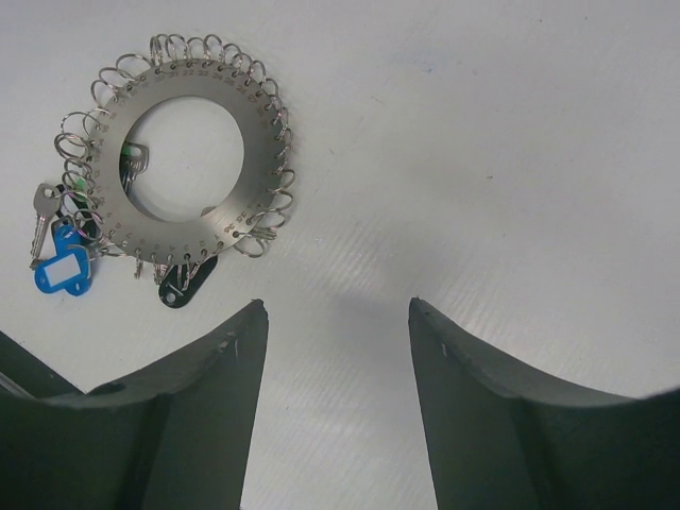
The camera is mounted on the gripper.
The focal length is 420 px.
The point at (630, 269) further away than the blue tag seen at (62, 271)?
A: No
B: Yes
A
What is the distance between the camera and the point at (96, 439)?
A: 3.0 cm
B: 1.1 cm
C: 1.8 cm
D: 4.8 cm
D
how far is the blue tag seen at (62, 271) from the point at (630, 269) in real life
A: 10.0 cm
B: 18.9 cm
C: 35.9 cm
C
In terms of depth, which comes first from the camera: the point at (644, 248) or the point at (51, 253)?
A: the point at (644, 248)
B: the point at (51, 253)
A
Is the point at (192, 487) less than 5 cm from the camera?
A: No
B: Yes
A
Estimate the real-world distance between the point at (74, 256) and the point at (644, 248).
A: 35.6 cm
B: 18.3 cm
A
